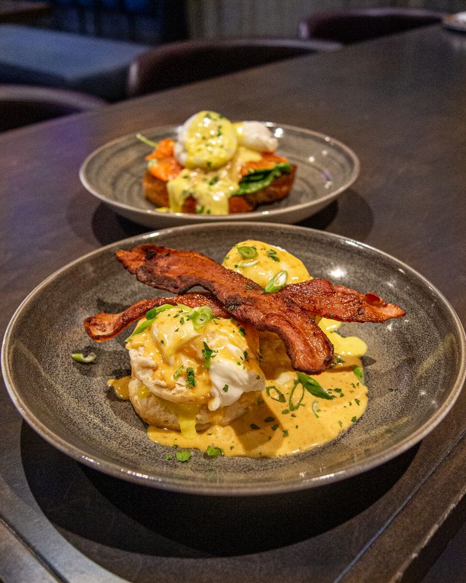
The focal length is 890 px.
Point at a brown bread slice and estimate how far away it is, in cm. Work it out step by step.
Pixel: (233, 203)
Opposite edges: (145, 194), (289, 191)
Size in pixels = sqrt((289 - 145)**2 + (194 - 191)**2) = 144 px
True size ~ 13.2 cm
Distance = focal length * true size / size in pixels = 890 * 13.2 / 144 = 81.6 cm
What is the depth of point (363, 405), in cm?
56.5
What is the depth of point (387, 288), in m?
0.638
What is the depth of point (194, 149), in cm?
81.3
